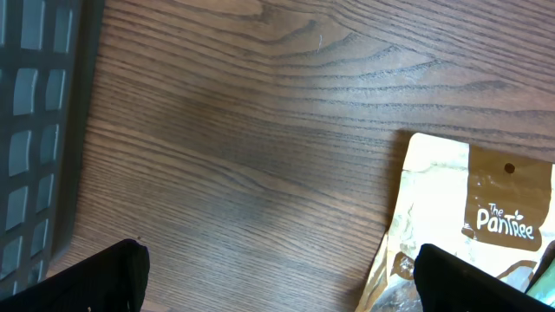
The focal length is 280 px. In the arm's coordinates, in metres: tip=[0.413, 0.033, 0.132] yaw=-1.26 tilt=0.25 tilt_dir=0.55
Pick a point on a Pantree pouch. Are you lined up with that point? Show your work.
Pantree pouch: at (474, 209)
Spot straight below the gripper: (287, 161)
Error right in the picture ≈ 0.132 m
Error up in the picture ≈ -0.021 m
Picture right, in the arm's axes = (cos(yaw), sin(yaw)) = (cos(-1.26), sin(-1.26)) = (0.306, -0.952)
Picture up, in the arm's axes = (-sin(yaw), cos(yaw)) = (0.952, 0.306)
Move = error right × picture right + error up × picture up = 0.132 × (0.306, -0.952) + (-0.021) × (0.952, 0.306) = (0.020, -0.132) m
New position = tip + move = (0.413, 0.033) + (0.020, -0.132) = (0.433, -0.099) m
Length of the move = √(0.020² + (-0.132)²) = 0.134 m
Lined up (within 0.02 m)? 0.134 ≥ 0.02, so no
